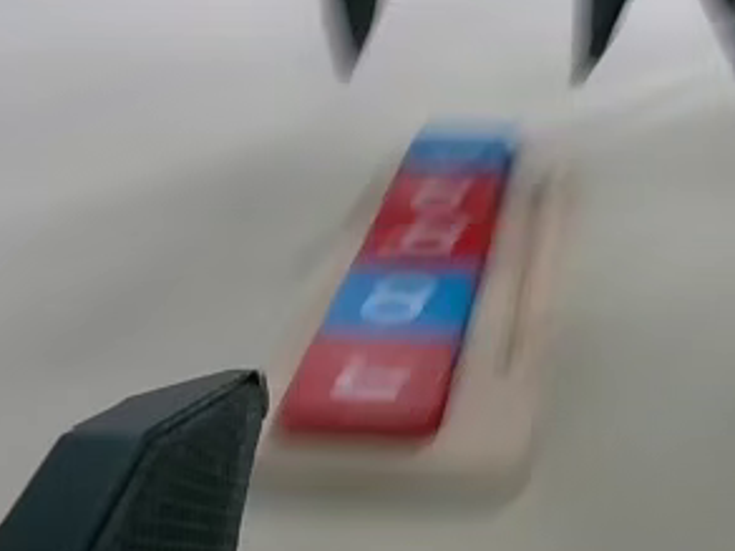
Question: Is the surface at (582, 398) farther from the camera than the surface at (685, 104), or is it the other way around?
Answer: The surface at (685, 104).

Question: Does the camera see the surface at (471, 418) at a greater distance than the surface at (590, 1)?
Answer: Nope.

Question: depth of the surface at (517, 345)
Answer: About 20.3cm.

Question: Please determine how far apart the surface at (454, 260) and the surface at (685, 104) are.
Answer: About 16.1cm.

